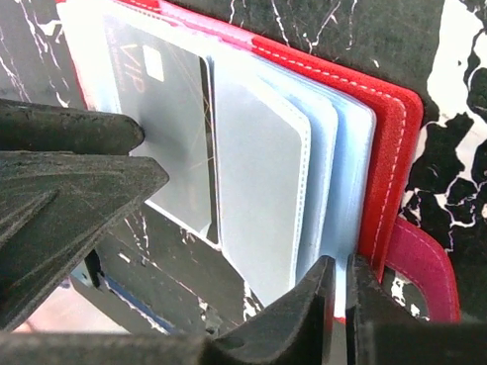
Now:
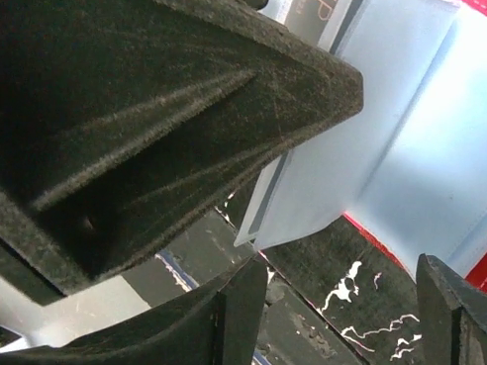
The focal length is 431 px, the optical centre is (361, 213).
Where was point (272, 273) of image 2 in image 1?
[203, 303]
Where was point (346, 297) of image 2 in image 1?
[255, 313]
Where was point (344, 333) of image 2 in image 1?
hidden
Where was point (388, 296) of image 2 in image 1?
hidden
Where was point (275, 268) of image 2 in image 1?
[202, 299]
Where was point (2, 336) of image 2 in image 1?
out of view
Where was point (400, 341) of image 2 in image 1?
hidden
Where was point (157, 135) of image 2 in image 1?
moved
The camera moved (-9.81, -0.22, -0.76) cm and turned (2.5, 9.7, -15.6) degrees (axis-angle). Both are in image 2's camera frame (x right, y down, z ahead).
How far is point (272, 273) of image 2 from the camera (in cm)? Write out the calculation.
In image 1: (203, 303)
Lens distortion: small
Corrected for the turn = (203, 303) rotated by (-2.5, -9.7, 15.6) degrees = (89, 270)
Disparity in x = 89 - 272 = -183 px
Pixels from centre = 89 - 361 = -272 px
Depth = (focal length × move right - pixels from centre × move ahead) / disparity = (431 × (-9.81) - (-272) × (-0.76)) / (-183) = (-4228.11 - 206.72) / (-183) = -4434.83 / (-183) = 24.2 cm
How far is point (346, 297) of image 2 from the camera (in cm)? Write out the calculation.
In image 1: (255, 313)
Lens distortion: small
Corrected for the turn = (255, 313) rotated by (-2.5, -9.7, 15.6) degrees = (145, 295)
Disparity in x = 145 - 346 = -201 px
Pixels from centre = 145 - 361 = -216 px
Depth = (focal length × move right - pixels from centre × move ahead) / disparity = (431 × (-9.81) - (-216) × (-0.76)) / (-201) = (-4228.11 - 164.16) / (-201) = -4392.27 / (-201) = 21.9 cm
